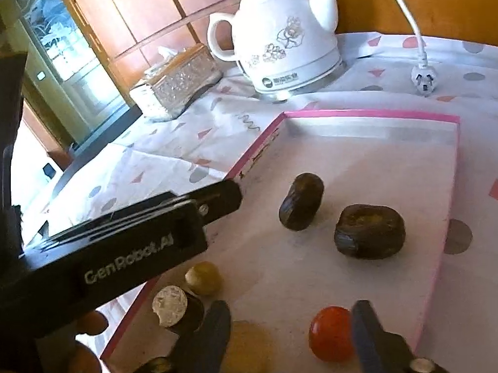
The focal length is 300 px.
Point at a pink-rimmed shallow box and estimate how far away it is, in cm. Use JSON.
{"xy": [371, 114], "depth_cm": 26.2}
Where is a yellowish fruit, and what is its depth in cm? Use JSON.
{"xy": [247, 355], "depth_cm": 15.9}
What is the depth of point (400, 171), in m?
0.236
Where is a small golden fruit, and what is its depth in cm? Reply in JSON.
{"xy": [203, 279], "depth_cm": 20.8}
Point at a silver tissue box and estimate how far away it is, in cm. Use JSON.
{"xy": [176, 84], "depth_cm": 51.9}
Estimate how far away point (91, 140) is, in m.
2.996
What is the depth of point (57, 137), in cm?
288.8
